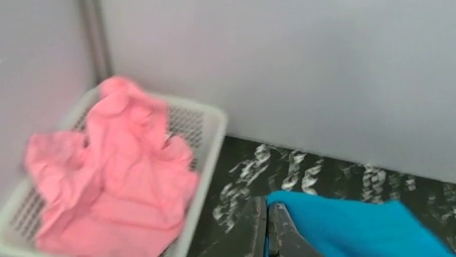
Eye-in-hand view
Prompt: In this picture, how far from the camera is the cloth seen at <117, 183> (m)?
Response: Roughly 0.682 metres.

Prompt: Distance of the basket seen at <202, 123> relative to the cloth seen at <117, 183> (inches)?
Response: Looks like 7.3 inches.

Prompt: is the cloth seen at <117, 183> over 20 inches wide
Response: no

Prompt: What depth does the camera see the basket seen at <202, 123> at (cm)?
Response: 73.8 centimetres.

